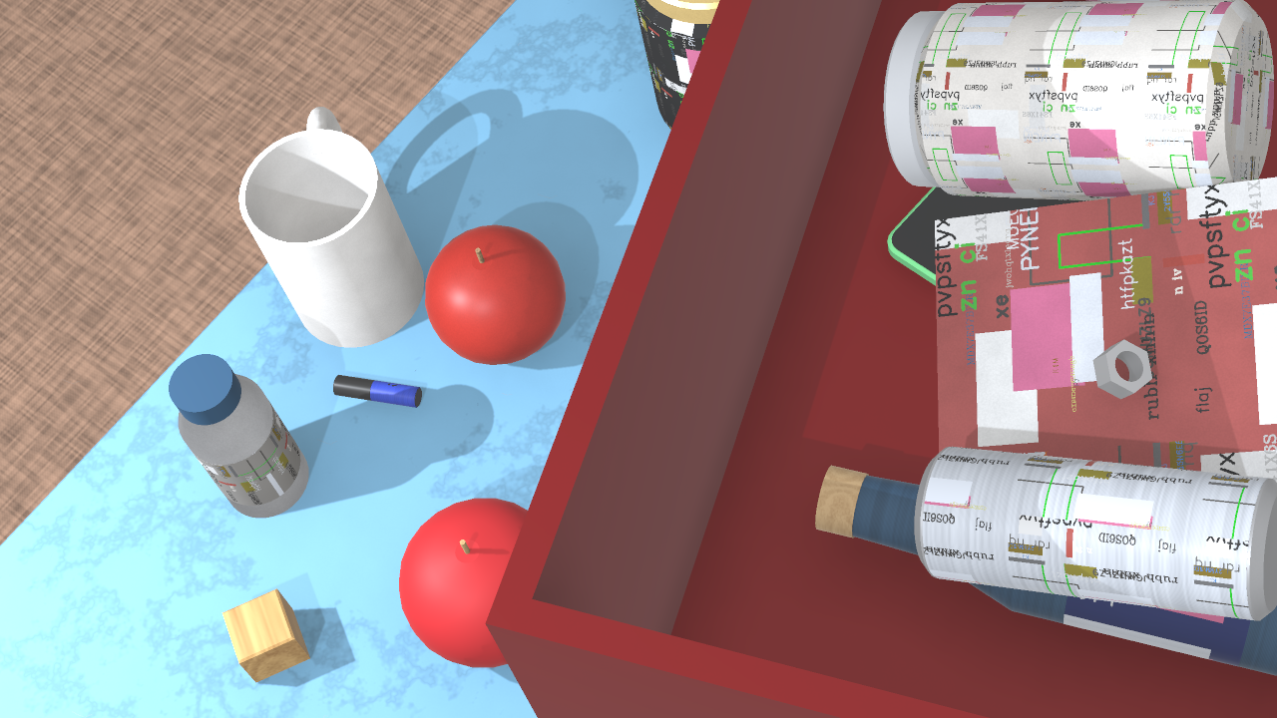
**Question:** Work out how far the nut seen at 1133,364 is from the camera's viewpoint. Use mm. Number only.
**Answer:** 813

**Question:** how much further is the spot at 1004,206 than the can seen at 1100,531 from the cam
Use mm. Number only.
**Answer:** 256

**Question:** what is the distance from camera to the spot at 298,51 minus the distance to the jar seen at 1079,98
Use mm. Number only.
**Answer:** 1354

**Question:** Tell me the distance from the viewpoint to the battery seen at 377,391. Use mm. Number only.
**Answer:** 1009

